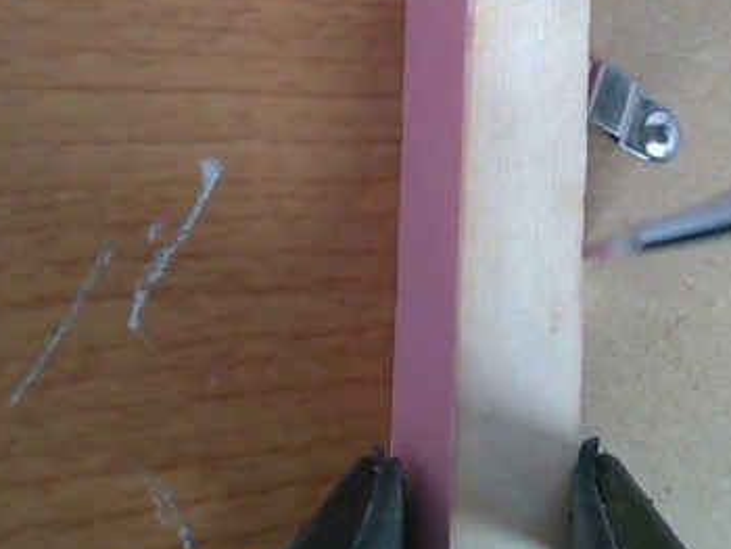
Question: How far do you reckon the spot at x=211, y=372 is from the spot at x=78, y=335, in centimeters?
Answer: Around 1.5 centimeters, point to point.

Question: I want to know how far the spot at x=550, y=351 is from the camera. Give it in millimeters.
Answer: The spot at x=550, y=351 sits about 86 millimeters away.

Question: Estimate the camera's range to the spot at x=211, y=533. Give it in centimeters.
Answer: Estimated at 9.6 centimeters.

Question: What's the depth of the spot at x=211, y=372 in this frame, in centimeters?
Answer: Estimated at 9.6 centimeters.

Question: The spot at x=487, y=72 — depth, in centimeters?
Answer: 8.3 centimeters.

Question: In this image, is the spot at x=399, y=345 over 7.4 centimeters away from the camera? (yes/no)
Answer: yes

